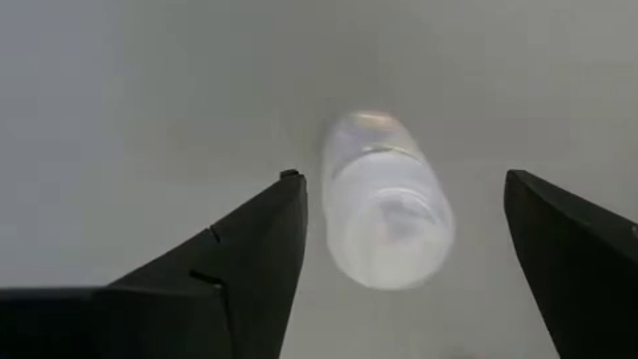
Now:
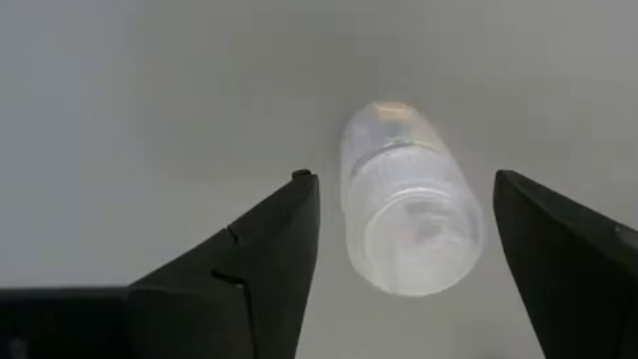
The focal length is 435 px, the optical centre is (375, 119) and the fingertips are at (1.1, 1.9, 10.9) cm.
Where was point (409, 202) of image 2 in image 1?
[386, 202]
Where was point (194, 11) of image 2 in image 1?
[188, 19]
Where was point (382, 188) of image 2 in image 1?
[361, 189]
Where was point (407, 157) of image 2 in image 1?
[385, 161]
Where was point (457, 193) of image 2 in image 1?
[430, 194]
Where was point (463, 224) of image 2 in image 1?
[435, 222]
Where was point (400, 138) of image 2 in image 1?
[379, 144]
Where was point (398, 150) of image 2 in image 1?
[376, 155]
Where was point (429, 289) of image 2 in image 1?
[404, 283]
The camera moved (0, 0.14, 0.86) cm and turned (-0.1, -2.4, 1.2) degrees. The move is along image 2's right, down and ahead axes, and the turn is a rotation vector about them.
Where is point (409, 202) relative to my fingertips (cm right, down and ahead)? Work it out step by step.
In image 1: (386, 202)
Lens distortion: small
With the camera's turn undone = (386, 202) rotated by (0.1, 2.4, -1.2) degrees = (406, 201)
Disparity in x = 406 − 409 = -3 px, too small to triangulate
Estimated depth ≈ 9.4 cm
Right of the camera = (x − centre x) × depth / focal length = (409 − 375) × 9.4 / 435 = 0.7 cm
Down from the camera = (y − centre y) × depth / focal length = (202 − 119) × 9.4 / 435 = 1.8 cm
Offset = (right, down, depth) − fingertips = (0.7, 1.8, 9.4) − (1.1, 1.9, 10.9) = (-0.4, -0.1, -1.5) cm
If I closed now, would that point be between the fingertips? yes
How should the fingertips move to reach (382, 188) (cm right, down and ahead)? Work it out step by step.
In image 1: (361, 189)
Lens distortion: small
With the camera's turn undone = (361, 189) rotated by (0.1, 2.4, -1.2) degrees = (381, 188)
Disparity in x = 381 − 382 = -1 px, too small to triangulate
Estimated depth ≈ 9.7 cm
Right of the camera = (x − centre x) × depth / focal length = (382 − 375) × 9.7 / 435 = 0.2 cm
Down from the camera = (y − centre y) × depth / focal length = (188 − 119) × 9.7 / 435 = 1.5 cm
Offset = (right, down, depth) − fingertips = (0.2, 1.5, 9.7) − (1.1, 1.9, 10.9) = (-0.9, -0.4, -1.2) cm
If I closed now, would that point be between the fingertips? yes
